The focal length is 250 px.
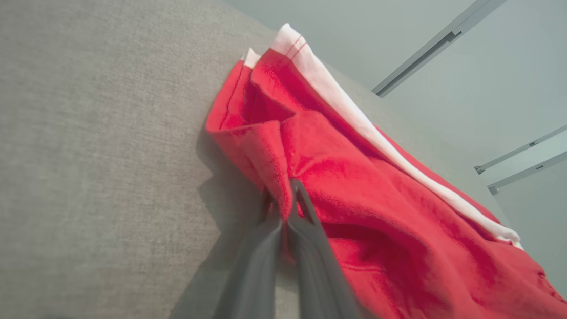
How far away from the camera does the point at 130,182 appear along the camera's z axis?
0.10 metres

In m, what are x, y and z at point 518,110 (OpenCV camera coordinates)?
(0.895, -0.185, 0.916)

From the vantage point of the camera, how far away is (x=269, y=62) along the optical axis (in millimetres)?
158

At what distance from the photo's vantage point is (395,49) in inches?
25.23

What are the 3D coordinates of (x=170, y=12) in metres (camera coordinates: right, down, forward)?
(-0.077, -0.101, 0.168)

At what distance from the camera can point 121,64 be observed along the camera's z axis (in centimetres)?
12.3

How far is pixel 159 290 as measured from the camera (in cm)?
8.9

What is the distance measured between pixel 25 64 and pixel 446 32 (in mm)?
792

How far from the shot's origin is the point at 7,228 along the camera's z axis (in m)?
0.07

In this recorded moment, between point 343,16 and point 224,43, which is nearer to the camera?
point 224,43

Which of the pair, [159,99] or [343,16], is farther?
[343,16]

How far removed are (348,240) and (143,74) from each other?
0.443ft

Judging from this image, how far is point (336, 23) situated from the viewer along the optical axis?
0.56m

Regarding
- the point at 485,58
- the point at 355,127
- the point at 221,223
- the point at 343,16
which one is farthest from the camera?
the point at 485,58

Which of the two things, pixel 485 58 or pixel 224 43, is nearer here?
pixel 224 43

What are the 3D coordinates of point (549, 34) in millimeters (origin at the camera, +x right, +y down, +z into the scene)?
(745, -349, 642)

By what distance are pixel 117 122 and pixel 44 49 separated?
0.145 feet

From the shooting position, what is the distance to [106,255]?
0.08m

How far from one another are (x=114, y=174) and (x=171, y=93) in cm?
5.3

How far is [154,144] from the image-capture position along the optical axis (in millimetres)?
113

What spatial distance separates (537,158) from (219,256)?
1.57 m

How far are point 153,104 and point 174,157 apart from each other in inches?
1.19

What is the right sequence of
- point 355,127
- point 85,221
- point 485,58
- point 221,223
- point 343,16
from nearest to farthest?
point 85,221, point 221,223, point 355,127, point 343,16, point 485,58
